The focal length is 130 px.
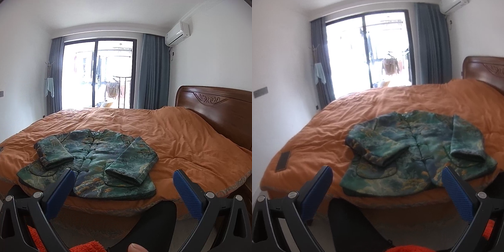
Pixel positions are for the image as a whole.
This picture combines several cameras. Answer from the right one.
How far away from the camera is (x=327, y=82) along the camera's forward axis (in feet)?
8.49

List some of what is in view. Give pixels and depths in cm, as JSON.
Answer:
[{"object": "green patterned padded jacket", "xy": [415, 155], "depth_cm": 45.0}]

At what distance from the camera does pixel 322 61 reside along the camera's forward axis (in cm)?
235.4

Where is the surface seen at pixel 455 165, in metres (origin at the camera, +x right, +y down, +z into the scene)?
(0.268, 0.136, 0.374)

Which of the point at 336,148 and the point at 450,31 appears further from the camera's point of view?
the point at 450,31

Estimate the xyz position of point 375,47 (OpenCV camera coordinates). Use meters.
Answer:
(-0.079, -1.900, 2.739)

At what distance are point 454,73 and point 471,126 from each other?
230.4 centimetres

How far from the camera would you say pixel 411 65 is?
101.56 inches

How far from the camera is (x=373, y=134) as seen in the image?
600 millimetres

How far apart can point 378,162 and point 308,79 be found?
2.51 meters

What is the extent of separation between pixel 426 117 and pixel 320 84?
97.14 inches

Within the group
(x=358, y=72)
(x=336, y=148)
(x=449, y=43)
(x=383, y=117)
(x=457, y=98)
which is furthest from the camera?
(x=358, y=72)

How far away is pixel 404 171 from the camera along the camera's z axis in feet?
1.27

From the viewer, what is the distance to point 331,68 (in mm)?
2709

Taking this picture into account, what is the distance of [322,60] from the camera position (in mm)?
2354

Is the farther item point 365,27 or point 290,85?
point 365,27

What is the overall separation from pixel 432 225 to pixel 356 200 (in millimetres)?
424

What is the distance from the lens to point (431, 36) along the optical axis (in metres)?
2.03
